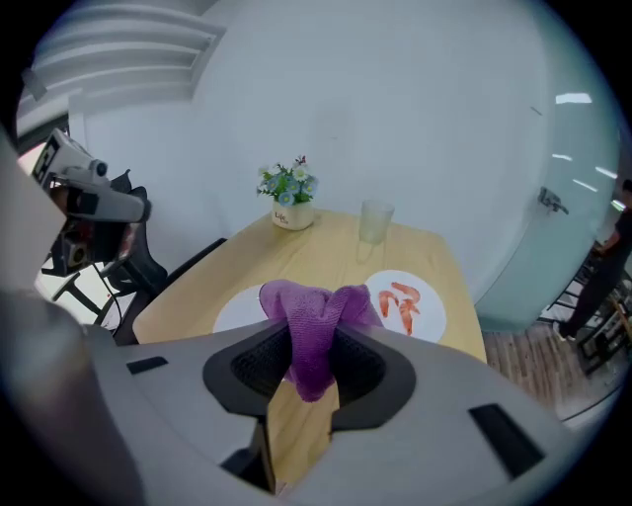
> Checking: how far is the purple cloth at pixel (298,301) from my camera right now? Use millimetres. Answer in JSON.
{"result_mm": 100}
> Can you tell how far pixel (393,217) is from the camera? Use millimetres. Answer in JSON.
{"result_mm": 741}
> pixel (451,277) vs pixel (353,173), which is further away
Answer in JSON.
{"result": "pixel (353,173)"}
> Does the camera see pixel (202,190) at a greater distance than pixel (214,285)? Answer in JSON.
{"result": true}
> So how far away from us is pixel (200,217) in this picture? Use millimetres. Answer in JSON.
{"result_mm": 1323}
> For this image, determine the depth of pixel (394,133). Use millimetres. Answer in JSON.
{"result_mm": 532}
